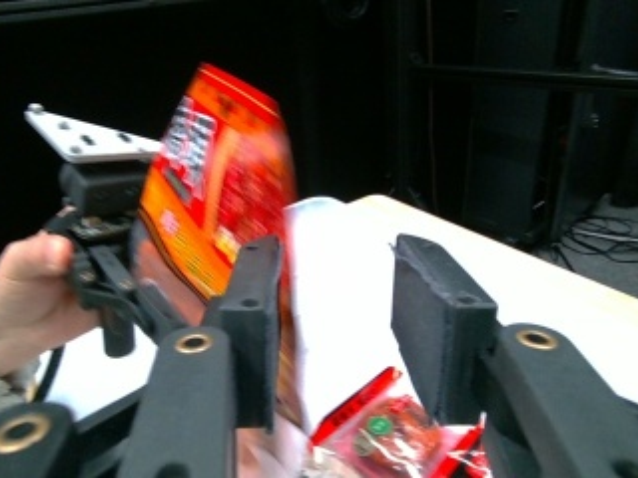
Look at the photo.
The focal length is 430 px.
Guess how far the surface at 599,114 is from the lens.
I'd estimate 1543 mm.
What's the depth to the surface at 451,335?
About 76 mm.
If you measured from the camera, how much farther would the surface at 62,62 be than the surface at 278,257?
By about 897 mm.
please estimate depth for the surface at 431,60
Roughly 1524 mm.
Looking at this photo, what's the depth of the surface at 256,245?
It's about 100 mm away.
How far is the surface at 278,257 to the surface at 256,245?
They're about 9 mm apart.
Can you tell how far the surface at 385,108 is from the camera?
I'd estimate 1614 mm.
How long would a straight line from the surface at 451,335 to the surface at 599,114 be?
My estimate is 1806 mm.
